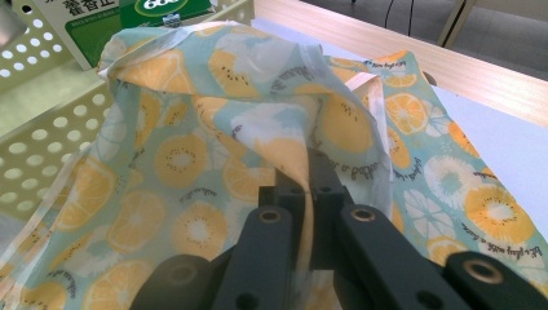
- Euclidean distance the bag at column 194, row 160 to the basket wall at column 39, row 149: 12.0 cm
- point column 343, row 265 or the bag at column 194, row 160 farther away: The bag at column 194, row 160
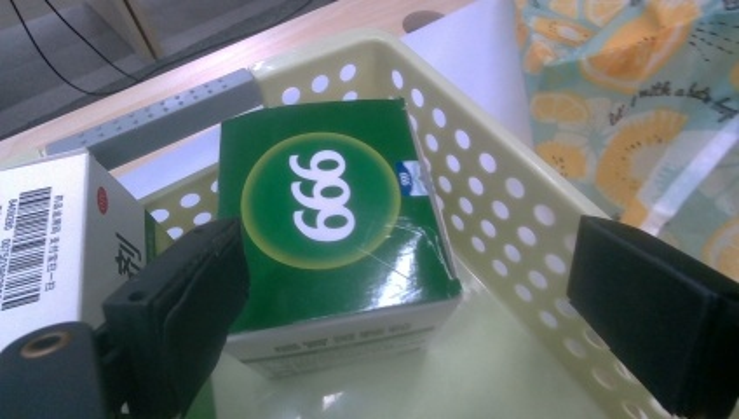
- Euclidean distance point column 272, row 215 to the green box at column 337, row 236: 2.3 cm
- point column 539, row 297 or the green box at column 337, row 236 farther away: Point column 539, row 297
